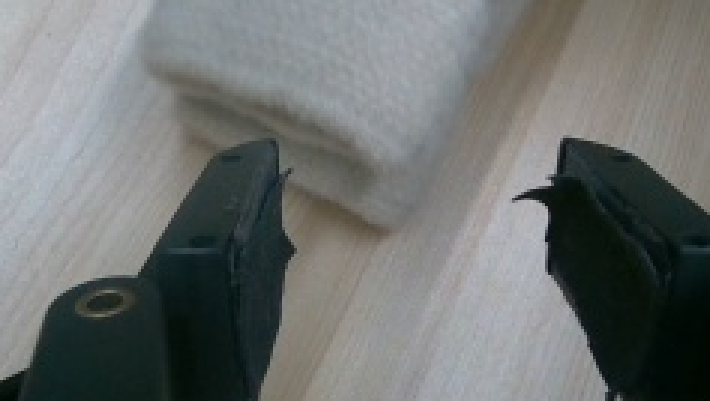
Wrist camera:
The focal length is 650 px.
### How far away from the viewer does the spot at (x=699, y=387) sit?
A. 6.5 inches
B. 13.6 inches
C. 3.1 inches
C

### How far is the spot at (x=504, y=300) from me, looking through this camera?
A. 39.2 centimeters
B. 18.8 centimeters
B

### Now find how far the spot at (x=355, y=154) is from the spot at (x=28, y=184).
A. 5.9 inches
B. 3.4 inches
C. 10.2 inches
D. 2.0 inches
B

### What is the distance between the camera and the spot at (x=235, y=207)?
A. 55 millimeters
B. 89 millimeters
B

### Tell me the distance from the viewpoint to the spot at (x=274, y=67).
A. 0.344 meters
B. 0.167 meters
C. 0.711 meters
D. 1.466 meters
B

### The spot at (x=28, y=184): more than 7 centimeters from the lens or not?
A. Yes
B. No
A

